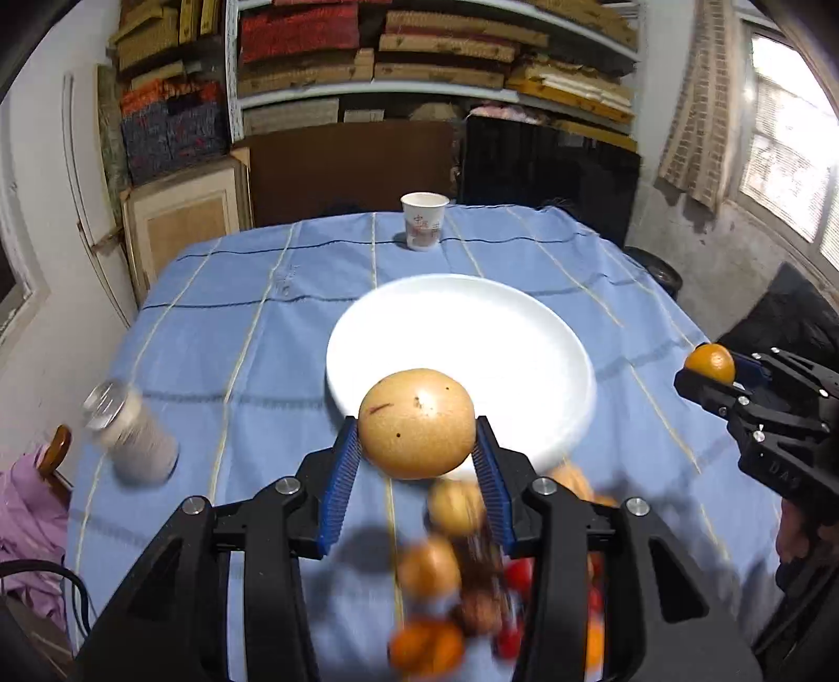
width check, the paper cup vs 4 cm: is it wider
Options: Yes | No
Answer: Yes
I'm wondering whether the pale yellow round fruit is less wide than 10 cm.
Options: No | Yes
Answer: Yes
Give me the range from the camera to the paper cup.
Options: 99.3 cm | 32.3 cm | 47.0 cm | 68.3 cm
Answer: 47.0 cm
Of the two, the white plate and the pale yellow round fruit, which one is farther back?
Options: the pale yellow round fruit | the white plate
Answer: the white plate
